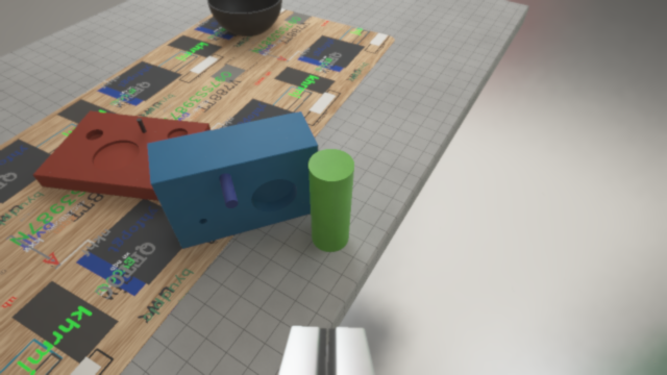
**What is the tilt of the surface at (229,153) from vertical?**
90 deg

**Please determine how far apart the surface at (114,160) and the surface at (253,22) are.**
9.9 inches

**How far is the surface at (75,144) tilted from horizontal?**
0 deg

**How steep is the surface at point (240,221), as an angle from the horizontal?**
90 deg

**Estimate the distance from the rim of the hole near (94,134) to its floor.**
0.2 inches

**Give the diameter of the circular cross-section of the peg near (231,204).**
0.3 inches

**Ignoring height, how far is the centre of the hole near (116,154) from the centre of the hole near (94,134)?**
1.6 inches

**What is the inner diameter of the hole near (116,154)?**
1.5 inches

